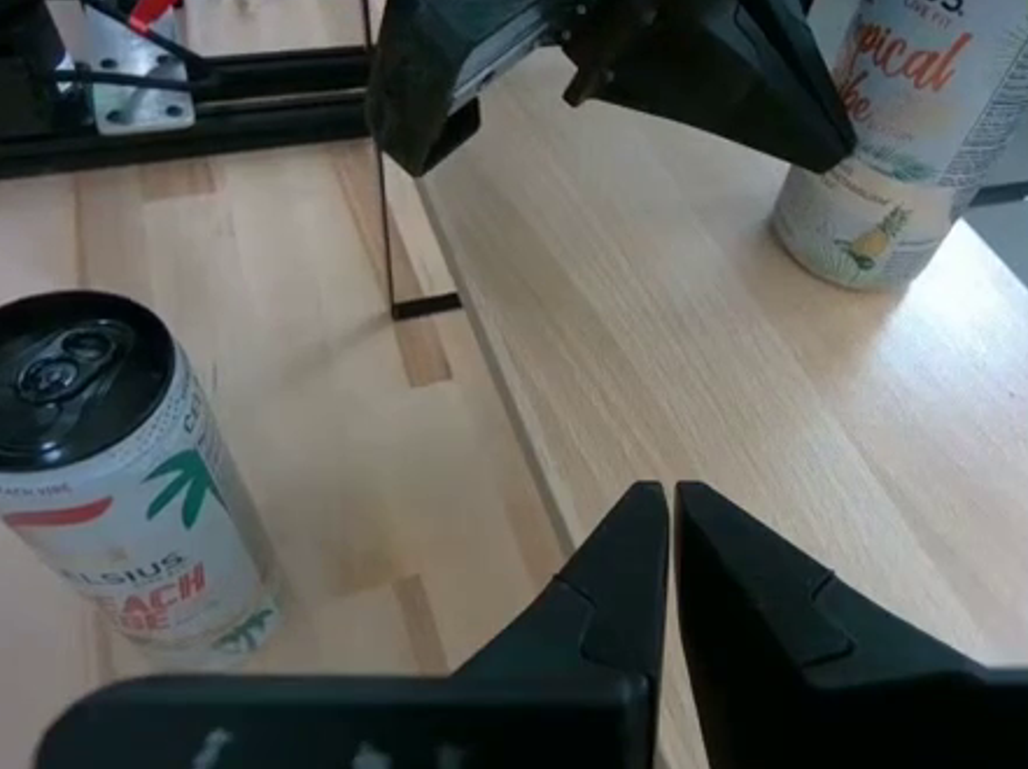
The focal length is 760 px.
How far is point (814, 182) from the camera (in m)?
0.245
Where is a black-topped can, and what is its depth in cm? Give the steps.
Position in the image: (64, 415)
Opposite edges: (42, 557), (199, 388)
Size in pixels = sqrt((199 - 42)**2 + (557 - 388)**2) = 231 px
Real size ~ 5.9 cm
Distance = focal length * real size / size in pixels = 760 * 5.9 / 231 = 19.4 cm
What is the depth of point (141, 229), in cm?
41.7
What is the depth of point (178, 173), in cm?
44.8
